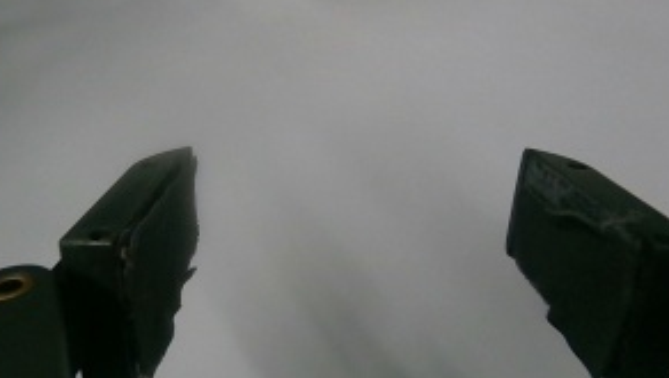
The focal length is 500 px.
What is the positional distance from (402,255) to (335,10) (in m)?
0.151

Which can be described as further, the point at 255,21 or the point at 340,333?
the point at 255,21

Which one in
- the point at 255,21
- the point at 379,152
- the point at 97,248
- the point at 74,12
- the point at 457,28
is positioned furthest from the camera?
the point at 74,12

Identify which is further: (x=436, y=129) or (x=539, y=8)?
(x=539, y=8)

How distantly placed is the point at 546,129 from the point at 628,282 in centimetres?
15.5

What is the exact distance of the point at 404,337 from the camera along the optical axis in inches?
6.86

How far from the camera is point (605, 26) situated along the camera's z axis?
245 mm

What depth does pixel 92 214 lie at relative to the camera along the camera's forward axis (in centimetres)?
7.3

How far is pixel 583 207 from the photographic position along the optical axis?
0.082 meters

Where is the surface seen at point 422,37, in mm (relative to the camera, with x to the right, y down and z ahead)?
(45, -78, 254)

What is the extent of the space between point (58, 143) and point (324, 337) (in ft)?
0.546

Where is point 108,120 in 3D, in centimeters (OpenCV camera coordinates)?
(-11.5, -3.5, 24.5)

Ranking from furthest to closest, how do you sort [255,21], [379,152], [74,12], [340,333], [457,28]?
[74,12] → [255,21] → [457,28] → [379,152] → [340,333]

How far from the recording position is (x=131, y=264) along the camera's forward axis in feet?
0.226

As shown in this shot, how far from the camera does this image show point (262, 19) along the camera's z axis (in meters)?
0.276

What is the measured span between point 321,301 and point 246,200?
0.182 ft

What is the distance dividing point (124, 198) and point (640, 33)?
25.3cm

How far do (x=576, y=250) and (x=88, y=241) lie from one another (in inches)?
2.94

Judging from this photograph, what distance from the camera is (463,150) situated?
0.214 m

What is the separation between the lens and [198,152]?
8.97 inches

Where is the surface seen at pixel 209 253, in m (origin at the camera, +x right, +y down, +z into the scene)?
(-0.050, 0.026, 0.199)

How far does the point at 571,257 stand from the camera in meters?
0.085

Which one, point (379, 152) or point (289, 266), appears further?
point (379, 152)
